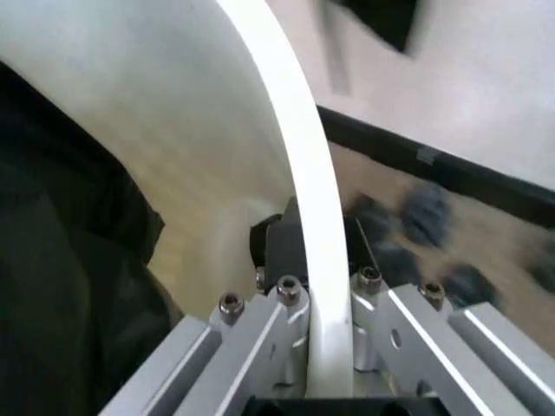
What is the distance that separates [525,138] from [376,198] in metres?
0.173

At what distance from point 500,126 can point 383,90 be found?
11.7cm

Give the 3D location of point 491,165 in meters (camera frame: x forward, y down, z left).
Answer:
(0.319, -0.039, -0.248)

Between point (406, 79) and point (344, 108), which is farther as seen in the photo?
point (344, 108)

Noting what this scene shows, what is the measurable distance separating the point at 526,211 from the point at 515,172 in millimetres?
62

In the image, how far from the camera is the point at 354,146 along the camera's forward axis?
0.430 metres

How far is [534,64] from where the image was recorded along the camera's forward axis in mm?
220

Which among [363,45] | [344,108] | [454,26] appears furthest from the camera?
[344,108]

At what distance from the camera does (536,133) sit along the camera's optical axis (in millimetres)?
262

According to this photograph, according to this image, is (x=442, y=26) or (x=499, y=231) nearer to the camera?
(x=442, y=26)

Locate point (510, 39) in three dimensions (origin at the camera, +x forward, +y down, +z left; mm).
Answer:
(216, -99, -182)

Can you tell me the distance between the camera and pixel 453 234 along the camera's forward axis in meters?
0.372

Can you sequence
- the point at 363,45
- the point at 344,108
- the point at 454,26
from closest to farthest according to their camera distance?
the point at 454,26
the point at 363,45
the point at 344,108

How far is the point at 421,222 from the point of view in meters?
0.386

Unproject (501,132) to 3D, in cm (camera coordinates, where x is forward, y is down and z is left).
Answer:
(28.1, -5.9, -22.8)

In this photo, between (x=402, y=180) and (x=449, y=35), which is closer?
(x=449, y=35)

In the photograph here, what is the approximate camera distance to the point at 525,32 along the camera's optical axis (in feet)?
0.682

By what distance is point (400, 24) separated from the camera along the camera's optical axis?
19.7 centimetres

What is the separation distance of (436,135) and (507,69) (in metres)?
0.101

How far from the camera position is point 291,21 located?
0.325m

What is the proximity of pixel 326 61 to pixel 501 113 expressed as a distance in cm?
18.4

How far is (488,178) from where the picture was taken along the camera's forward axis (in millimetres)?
335

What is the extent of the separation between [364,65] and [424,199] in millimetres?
172
